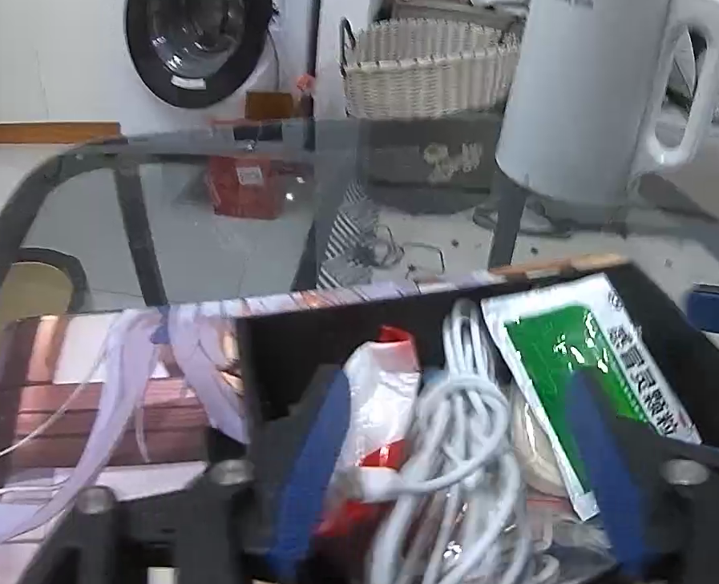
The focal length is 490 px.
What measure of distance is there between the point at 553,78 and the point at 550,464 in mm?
334

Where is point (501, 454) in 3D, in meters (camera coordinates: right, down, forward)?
(0.037, 0.045, 0.125)

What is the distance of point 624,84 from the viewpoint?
33.5 cm

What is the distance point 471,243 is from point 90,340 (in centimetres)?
26.6

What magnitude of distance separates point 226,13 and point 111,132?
577 mm

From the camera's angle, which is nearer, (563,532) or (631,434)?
(631,434)

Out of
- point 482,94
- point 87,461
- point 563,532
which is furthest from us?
point 482,94

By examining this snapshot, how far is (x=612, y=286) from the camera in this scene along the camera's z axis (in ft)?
0.660

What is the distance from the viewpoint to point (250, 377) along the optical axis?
0.150 meters

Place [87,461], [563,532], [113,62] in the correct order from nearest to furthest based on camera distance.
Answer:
[563,532], [87,461], [113,62]

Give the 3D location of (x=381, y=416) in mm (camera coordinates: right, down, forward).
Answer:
(6, 36, 139)

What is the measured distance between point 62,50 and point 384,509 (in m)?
1.758

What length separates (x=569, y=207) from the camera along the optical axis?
15.91 inches

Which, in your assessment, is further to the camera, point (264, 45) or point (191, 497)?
point (264, 45)

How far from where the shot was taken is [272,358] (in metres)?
0.174

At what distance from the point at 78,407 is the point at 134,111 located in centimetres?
142.9

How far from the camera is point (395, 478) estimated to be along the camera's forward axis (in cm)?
11.8

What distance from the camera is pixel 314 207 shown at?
1.267 ft

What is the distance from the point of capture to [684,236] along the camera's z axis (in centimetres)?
37.9

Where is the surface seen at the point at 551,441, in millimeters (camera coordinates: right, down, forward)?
(63, 52, 153)

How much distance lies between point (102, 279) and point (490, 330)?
0.841 feet

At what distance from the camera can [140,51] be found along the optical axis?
45.59 inches

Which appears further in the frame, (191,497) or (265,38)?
(265,38)
